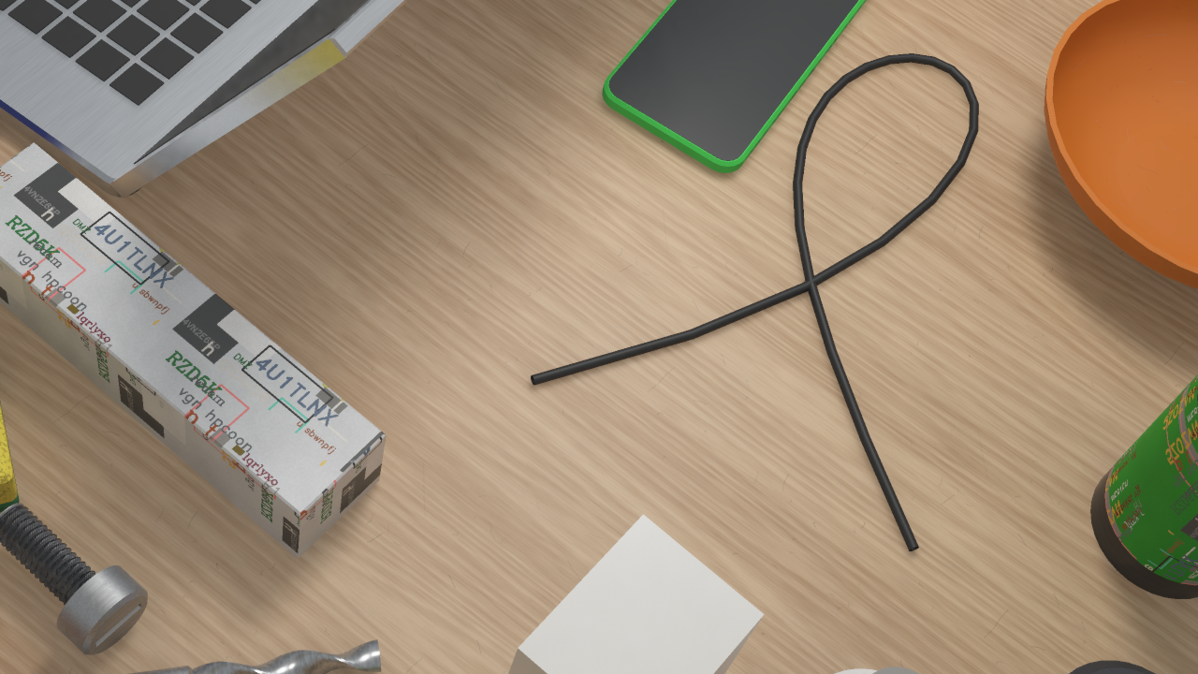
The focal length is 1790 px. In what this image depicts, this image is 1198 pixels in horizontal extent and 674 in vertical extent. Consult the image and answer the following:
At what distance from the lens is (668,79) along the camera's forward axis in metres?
0.820

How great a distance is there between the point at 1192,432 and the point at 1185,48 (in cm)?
27.5

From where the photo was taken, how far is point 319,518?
0.667 m

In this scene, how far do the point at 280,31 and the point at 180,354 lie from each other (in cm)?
18.7

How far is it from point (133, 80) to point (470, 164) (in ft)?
0.485

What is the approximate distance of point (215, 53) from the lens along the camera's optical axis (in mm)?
779

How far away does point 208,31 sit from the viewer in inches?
30.82

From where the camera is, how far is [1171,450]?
683mm

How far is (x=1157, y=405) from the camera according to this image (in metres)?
0.784

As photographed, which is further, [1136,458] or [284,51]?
[1136,458]

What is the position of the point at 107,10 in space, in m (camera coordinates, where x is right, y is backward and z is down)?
(-0.214, -0.779, -0.142)

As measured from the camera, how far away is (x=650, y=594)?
0.627 meters

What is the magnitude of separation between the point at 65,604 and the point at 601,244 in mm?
272

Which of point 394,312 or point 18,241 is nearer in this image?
point 18,241

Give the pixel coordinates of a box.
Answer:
[180,357]

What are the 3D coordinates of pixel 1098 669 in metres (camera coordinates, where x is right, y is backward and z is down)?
(0.157, -0.563, 0.105)

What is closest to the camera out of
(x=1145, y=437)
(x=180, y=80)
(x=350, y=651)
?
(x=350, y=651)

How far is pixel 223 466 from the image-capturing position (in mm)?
665
